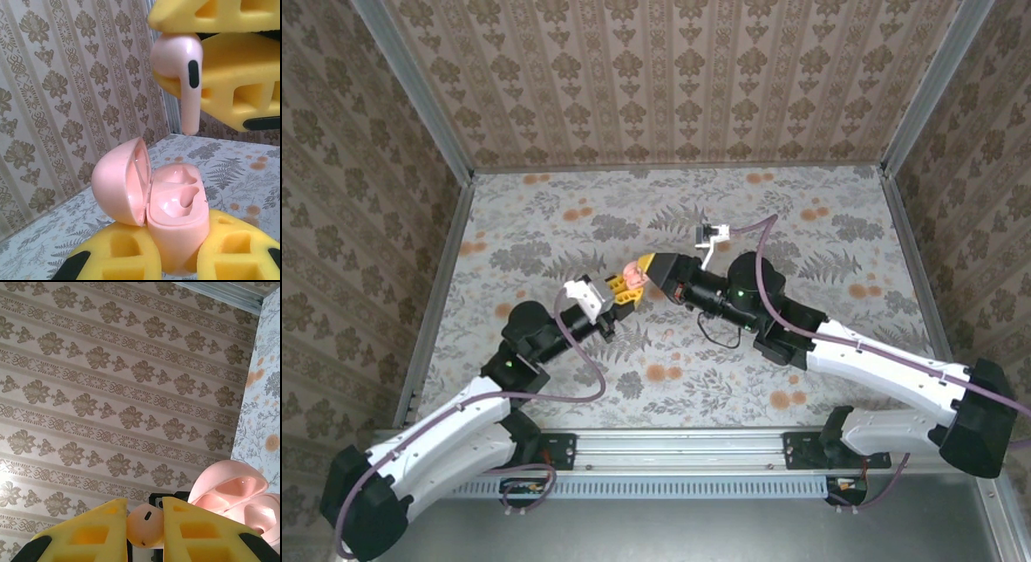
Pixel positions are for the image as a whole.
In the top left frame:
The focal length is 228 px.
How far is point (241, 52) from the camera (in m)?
0.085
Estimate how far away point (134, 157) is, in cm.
8.5
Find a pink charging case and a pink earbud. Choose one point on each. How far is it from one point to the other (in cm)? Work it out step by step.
Pink charging case: at (178, 204), depth ≈ 7.9 cm
Pink earbud: at (185, 64), depth ≈ 6.4 cm
Offset in the image plane ≈ 4.4 cm
Depth offset = 7.9 - 6.4 = 1.5 cm
Total distance = √(offset in the image plane² + depth offset²) = √(4.4² + 1.5²) = 4.6 cm
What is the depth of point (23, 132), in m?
0.546
